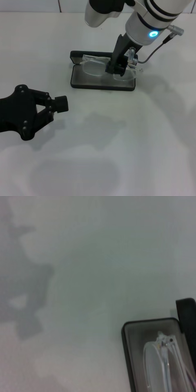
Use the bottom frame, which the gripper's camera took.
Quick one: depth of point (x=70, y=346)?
about 27.5 cm

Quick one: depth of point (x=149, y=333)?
about 26.8 cm

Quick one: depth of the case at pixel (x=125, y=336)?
about 26.8 cm

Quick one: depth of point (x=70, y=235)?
about 33.8 cm

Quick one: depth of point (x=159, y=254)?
about 34.0 cm

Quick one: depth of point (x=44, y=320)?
about 28.4 cm

